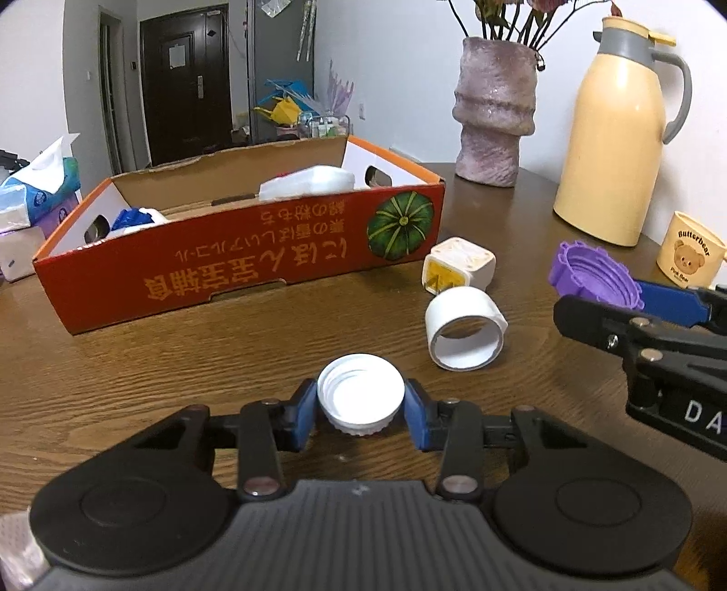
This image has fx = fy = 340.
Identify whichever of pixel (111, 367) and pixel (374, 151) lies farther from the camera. pixel (374, 151)
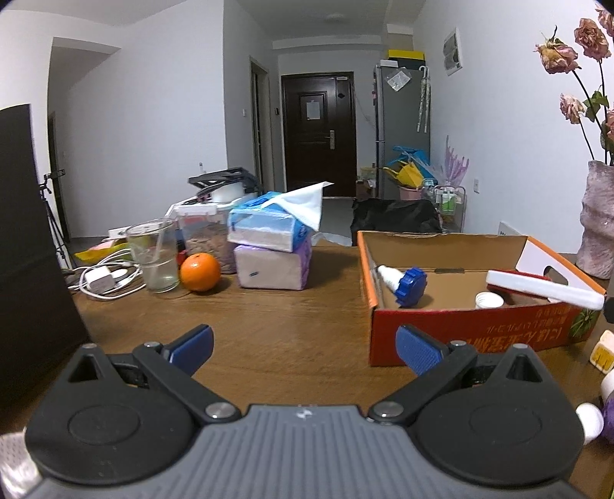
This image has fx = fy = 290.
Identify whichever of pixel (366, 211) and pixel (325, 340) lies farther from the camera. pixel (366, 211)
